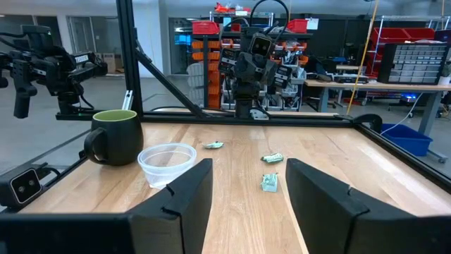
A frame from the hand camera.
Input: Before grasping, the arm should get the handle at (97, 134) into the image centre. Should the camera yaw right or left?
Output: left
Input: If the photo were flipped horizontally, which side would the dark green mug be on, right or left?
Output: right
